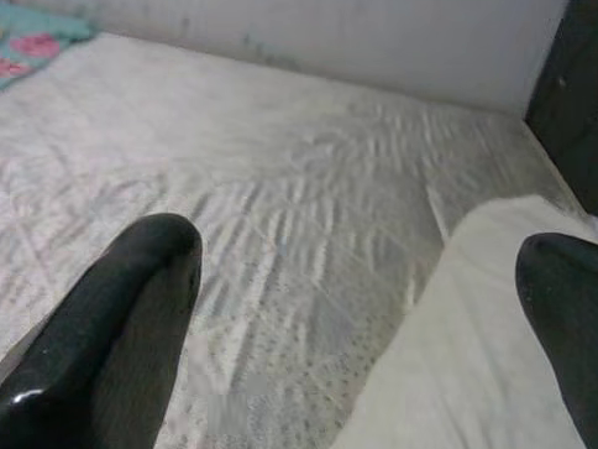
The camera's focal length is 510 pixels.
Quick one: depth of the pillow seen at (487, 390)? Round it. ~39 cm
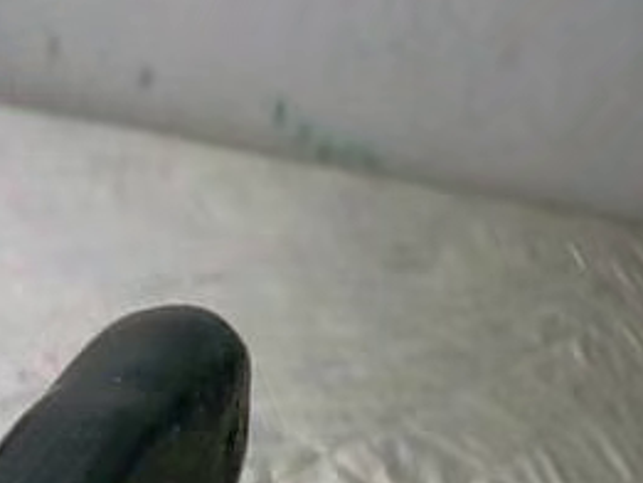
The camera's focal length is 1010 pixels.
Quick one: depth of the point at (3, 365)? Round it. ~85 cm
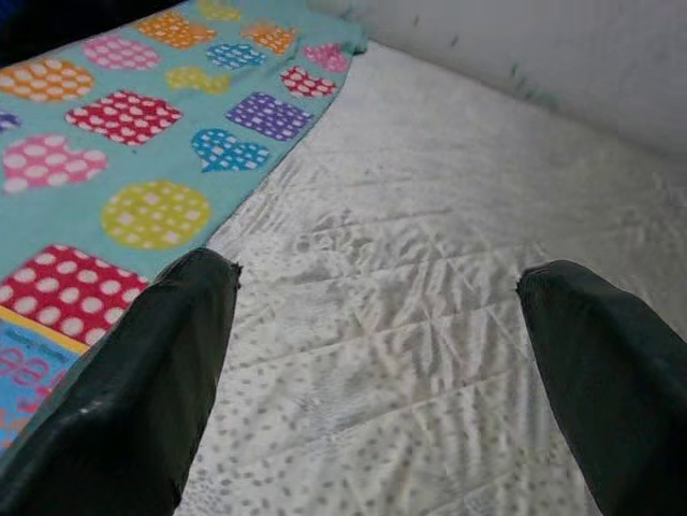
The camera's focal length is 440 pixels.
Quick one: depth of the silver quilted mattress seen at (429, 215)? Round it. ~74 cm
